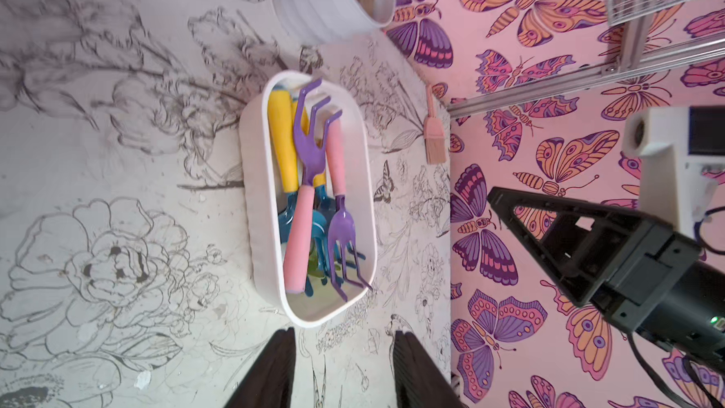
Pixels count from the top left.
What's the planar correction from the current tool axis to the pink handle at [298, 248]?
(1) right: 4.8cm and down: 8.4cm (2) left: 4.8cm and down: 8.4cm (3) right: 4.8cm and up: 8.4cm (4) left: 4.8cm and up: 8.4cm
2
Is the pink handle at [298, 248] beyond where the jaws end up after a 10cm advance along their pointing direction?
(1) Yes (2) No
1
